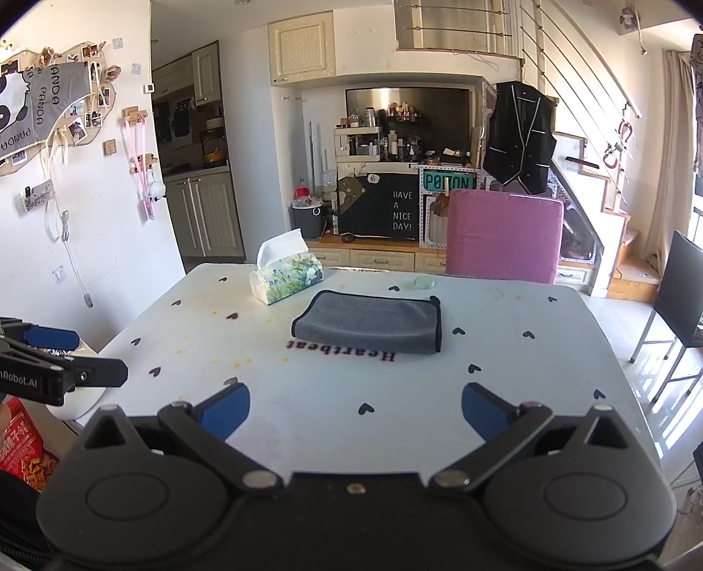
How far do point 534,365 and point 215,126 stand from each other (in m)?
2.67

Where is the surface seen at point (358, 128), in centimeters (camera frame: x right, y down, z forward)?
(-0.2, -121.9, 204.6)

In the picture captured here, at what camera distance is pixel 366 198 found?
7.506ft

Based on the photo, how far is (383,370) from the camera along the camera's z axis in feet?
1.91

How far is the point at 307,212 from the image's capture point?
2.43m

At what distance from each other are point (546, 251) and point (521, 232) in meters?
0.23

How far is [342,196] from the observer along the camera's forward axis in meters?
2.33

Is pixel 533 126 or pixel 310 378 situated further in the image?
pixel 533 126

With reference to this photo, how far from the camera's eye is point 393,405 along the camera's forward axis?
51.0 centimetres

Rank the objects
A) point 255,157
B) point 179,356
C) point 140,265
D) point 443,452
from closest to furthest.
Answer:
point 443,452 < point 179,356 < point 140,265 < point 255,157

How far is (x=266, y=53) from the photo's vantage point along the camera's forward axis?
1.71 meters

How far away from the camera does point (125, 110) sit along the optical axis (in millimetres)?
906

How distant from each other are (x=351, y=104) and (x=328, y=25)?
75.0 cm

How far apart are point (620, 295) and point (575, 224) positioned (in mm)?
770

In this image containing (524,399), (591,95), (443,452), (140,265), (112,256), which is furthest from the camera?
(591,95)

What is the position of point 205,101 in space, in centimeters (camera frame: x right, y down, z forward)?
(-121.2, -160.4, 201.1)

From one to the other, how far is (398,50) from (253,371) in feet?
6.60

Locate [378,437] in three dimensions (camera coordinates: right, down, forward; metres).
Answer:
(0.029, 0.198, 0.458)

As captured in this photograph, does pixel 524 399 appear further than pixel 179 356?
No

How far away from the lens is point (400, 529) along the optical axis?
4.5 centimetres

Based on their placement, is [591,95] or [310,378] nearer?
[310,378]

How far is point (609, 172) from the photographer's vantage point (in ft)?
5.33

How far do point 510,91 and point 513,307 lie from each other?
1629 millimetres
